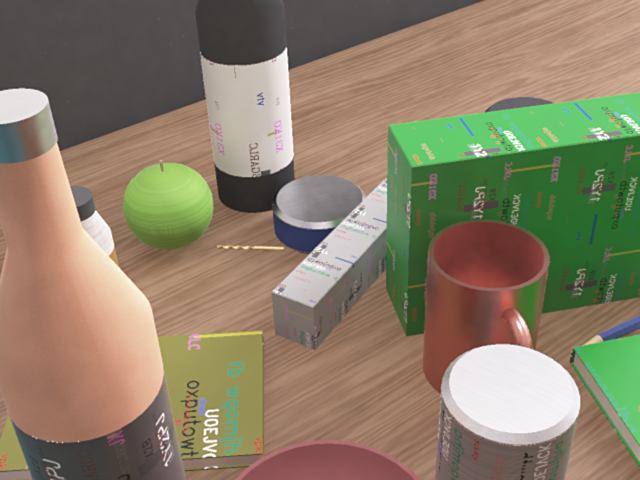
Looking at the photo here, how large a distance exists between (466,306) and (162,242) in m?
0.296

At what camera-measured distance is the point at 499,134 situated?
593mm

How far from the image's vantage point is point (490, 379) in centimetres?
46.2

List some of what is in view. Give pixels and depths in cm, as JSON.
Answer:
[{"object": "can", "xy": [312, 209], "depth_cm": 73.8}, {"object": "box", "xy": [333, 274], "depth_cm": 64.8}]

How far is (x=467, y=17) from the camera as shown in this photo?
3.851ft

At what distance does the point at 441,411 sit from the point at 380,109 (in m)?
0.551

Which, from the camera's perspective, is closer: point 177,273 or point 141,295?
point 141,295

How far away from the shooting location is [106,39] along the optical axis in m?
0.904

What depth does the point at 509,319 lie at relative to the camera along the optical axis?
532 millimetres

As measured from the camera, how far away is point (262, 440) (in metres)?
0.560

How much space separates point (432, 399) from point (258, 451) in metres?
0.132

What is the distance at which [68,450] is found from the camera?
38.8 centimetres

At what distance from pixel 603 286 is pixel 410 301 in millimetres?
159

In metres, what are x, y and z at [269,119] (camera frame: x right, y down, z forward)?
(-0.045, -0.107, 0.748)

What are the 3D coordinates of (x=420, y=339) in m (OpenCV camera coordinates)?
(0.077, 0.077, 0.650)

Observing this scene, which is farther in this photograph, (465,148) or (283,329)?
(283,329)

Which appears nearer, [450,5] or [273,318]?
[273,318]

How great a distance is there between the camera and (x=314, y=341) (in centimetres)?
63.9
